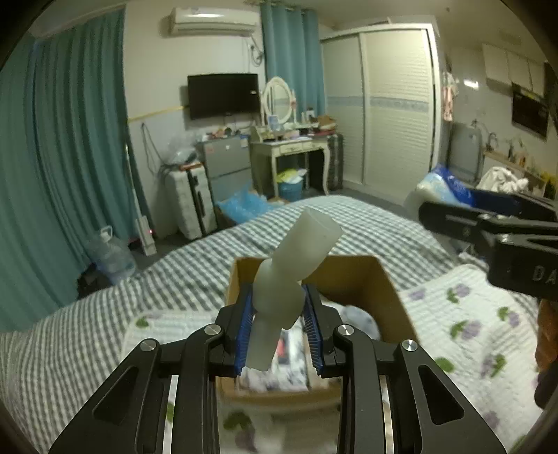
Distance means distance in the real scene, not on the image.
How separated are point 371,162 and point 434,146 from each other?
80.2cm

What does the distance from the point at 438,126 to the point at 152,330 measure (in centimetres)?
237.2

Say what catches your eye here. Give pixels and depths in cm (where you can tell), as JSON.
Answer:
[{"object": "open cardboard box", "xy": [391, 290], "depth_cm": 26.0}, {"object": "water jug", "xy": [110, 255]}, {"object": "floral quilt", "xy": [471, 325]}]

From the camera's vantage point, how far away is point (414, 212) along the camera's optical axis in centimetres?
11.5

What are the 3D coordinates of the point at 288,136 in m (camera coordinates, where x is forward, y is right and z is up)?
(1.966, 0.110, 0.970)

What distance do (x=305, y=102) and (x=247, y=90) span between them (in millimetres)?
772

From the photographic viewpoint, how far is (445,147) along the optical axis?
1.80 meters

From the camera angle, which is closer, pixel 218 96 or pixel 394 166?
pixel 218 96

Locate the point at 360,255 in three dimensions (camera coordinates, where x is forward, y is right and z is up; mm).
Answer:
(303, 124, -31)

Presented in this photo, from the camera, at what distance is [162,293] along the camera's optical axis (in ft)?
1.15

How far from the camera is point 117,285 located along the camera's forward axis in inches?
14.73

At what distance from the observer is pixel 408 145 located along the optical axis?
175.4 centimetres

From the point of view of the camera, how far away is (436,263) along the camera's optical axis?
15.64 inches

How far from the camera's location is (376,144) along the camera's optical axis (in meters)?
2.06

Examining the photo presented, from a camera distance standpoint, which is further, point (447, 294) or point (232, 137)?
point (232, 137)

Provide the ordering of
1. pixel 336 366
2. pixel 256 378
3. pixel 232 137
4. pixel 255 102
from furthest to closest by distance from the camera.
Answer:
pixel 255 102 → pixel 232 137 → pixel 256 378 → pixel 336 366

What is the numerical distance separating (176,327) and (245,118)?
2.09m

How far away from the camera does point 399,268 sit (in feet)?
1.35
